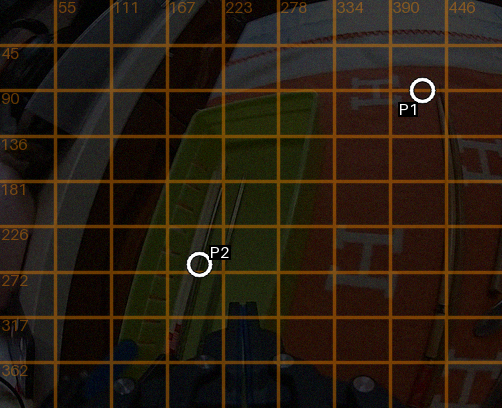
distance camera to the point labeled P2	206 millimeters
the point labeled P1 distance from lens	173 millimeters
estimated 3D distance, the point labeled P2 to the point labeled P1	244 millimeters
